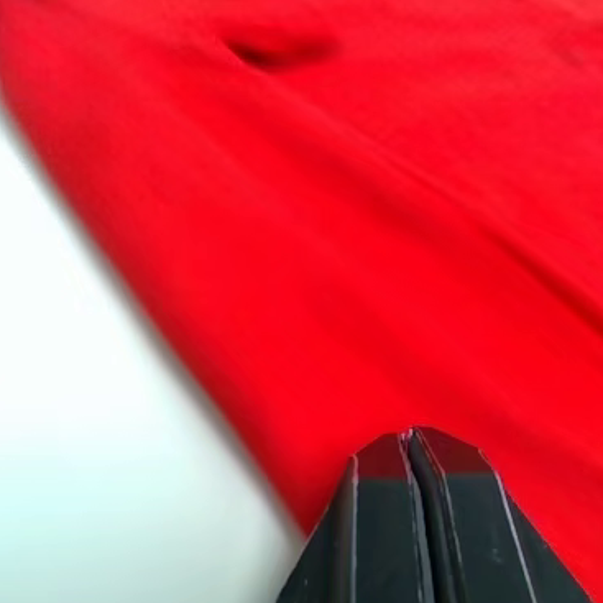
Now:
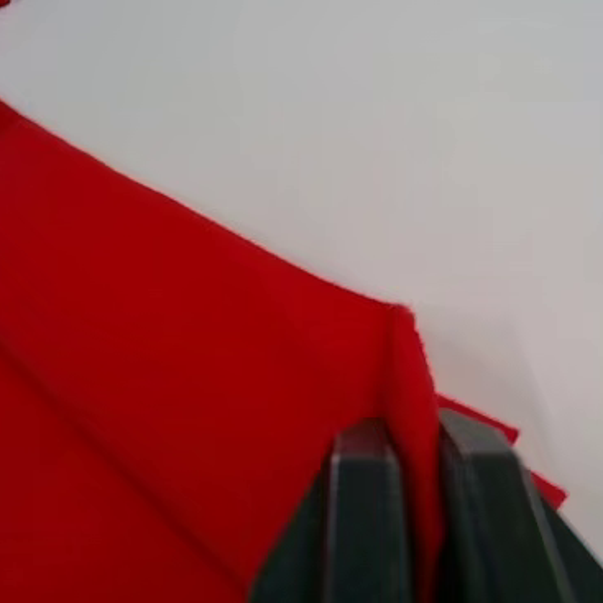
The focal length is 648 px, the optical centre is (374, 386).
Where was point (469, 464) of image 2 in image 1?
on the gripper
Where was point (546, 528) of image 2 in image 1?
on the gripper
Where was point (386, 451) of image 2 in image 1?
on the gripper
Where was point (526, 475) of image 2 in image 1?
on the gripper
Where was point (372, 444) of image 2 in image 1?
on the gripper
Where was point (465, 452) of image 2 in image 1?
on the gripper
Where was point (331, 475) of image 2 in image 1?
on the gripper
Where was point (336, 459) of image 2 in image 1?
on the gripper
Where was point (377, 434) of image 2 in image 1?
on the gripper
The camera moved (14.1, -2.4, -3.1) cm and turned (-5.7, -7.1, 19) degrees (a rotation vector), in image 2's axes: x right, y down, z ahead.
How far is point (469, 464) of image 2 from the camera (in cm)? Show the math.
In image 1: it moves with the camera, so can't triangulate
Depth by eye ≈ 7.0 cm
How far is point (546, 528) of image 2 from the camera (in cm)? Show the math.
In image 1: it moves with the camera, so can't triangulate
Depth by eye ≈ 6.6 cm
